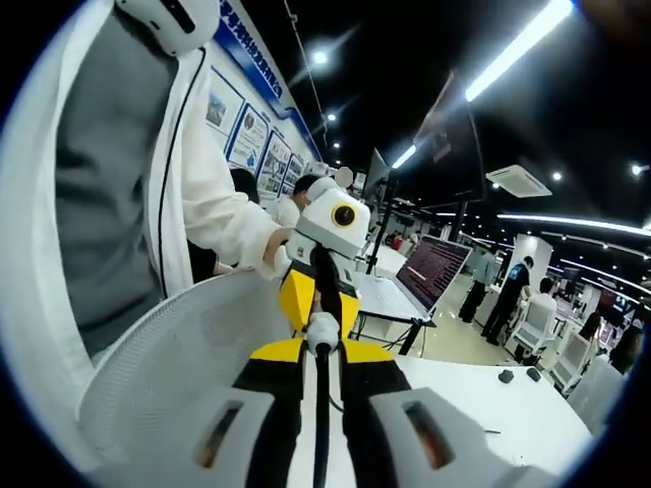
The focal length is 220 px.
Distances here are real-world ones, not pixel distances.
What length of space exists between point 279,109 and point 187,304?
264.3cm

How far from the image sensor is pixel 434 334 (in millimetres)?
2481

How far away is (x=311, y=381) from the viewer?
40.6 centimetres

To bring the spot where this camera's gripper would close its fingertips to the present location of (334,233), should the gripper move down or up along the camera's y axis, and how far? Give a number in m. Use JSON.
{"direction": "up", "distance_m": 0.076}

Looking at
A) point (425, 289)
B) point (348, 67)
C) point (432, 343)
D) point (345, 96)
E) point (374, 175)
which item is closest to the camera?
point (425, 289)

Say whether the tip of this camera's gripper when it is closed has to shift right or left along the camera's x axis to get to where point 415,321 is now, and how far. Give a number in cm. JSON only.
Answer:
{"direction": "right", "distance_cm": 24.6}

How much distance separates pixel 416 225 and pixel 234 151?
4213mm

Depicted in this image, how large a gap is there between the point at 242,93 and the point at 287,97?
1014 millimetres

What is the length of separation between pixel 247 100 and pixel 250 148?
55.4 centimetres

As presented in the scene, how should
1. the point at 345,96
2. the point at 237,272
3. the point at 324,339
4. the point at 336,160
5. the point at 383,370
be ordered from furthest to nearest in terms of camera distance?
the point at 336,160
the point at 345,96
the point at 237,272
the point at 324,339
the point at 383,370

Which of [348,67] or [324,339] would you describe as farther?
[348,67]

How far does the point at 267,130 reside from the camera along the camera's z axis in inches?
86.15

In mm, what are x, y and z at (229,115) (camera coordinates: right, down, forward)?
(-863, -1164, 1511)

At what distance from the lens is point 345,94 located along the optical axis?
2477 millimetres

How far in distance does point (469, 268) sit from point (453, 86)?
5573 mm

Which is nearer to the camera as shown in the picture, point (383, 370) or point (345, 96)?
point (383, 370)

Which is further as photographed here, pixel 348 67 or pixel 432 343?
pixel 432 343

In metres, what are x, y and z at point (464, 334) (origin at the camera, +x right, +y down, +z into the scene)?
(2.151, 1.389, 2.637)

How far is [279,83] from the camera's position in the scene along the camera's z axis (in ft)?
6.599

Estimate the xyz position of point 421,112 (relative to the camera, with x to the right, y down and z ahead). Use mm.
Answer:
(1254, -1764, 2226)

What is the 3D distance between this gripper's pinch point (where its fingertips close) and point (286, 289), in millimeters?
56

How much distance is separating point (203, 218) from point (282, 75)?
2.694 metres

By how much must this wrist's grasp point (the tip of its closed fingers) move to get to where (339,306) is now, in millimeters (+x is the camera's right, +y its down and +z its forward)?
(6, -14, 38)

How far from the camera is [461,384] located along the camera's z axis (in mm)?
464

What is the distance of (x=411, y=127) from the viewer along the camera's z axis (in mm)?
2725

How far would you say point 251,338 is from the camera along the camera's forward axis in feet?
1.076

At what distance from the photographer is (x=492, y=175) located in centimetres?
259.2
